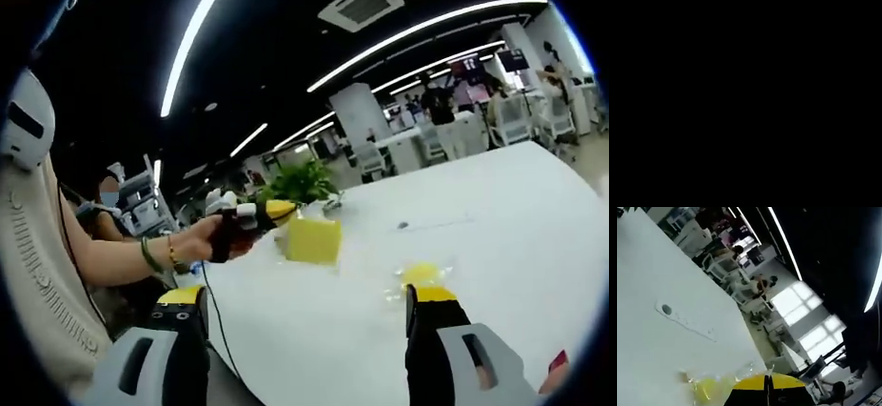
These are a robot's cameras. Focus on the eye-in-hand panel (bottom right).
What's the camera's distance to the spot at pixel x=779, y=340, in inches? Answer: 193.2 inches
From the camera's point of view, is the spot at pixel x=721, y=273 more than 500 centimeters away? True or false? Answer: false
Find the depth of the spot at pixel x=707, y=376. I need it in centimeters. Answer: 37.9 centimeters
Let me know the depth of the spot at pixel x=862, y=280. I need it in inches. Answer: 91.6 inches
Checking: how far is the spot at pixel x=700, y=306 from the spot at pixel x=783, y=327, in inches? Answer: 186.3 inches
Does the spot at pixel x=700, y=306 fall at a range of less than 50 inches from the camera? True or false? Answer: true
